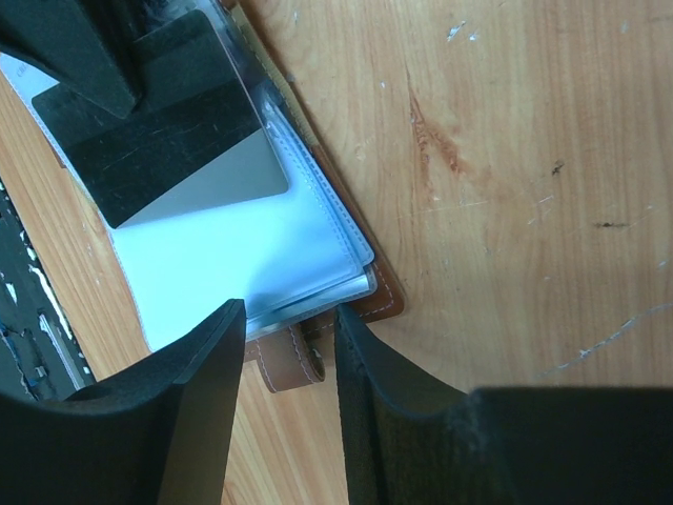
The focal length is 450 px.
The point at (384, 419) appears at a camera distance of 6 cm.
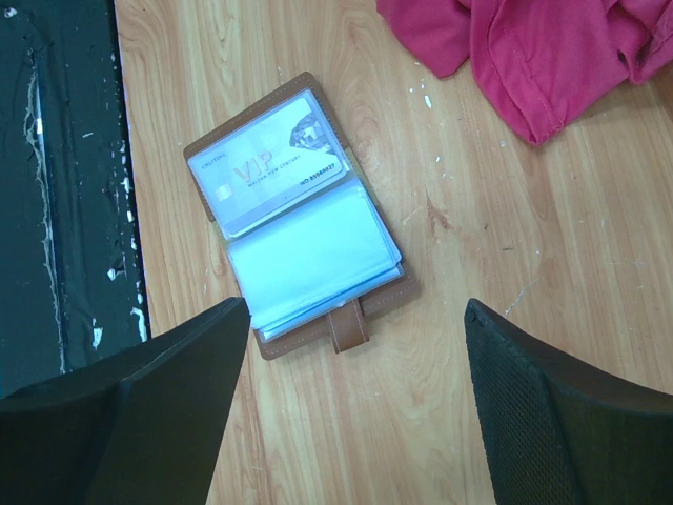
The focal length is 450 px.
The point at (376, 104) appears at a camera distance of 29 cm.
